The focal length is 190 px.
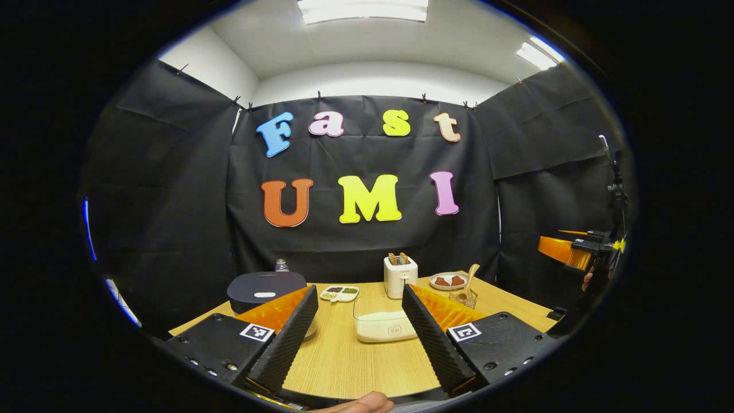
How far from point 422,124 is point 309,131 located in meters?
0.788

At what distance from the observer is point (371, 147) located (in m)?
1.087

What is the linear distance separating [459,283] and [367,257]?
1.687 ft

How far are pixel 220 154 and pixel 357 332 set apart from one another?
1.310m

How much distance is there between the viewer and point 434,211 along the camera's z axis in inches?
40.72

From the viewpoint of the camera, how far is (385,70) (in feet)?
4.384

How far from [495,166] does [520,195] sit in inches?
13.27

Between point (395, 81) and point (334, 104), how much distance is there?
0.678m

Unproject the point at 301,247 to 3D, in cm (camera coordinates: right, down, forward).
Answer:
(-37.2, 25.8, 95.8)

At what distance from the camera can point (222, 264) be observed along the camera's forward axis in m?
0.775

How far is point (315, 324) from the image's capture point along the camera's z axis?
15.43 inches

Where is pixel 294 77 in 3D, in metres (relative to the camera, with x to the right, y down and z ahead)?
(-0.813, -1.635, 1.406)

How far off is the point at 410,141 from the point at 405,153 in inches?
4.37

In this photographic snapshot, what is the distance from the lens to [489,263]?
995 millimetres

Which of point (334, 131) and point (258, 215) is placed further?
point (334, 131)

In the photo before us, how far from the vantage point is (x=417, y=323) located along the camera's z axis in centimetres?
9.9

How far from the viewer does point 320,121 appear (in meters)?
1.083

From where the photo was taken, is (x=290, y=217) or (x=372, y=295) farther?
(x=290, y=217)

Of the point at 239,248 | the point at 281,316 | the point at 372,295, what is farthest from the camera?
the point at 239,248

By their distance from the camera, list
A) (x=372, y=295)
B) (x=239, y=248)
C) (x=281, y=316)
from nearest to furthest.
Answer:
(x=281, y=316), (x=372, y=295), (x=239, y=248)

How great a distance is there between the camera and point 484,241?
1.016 meters

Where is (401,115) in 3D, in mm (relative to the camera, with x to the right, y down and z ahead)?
(243, -744, 1131)

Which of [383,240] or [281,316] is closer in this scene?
[281,316]
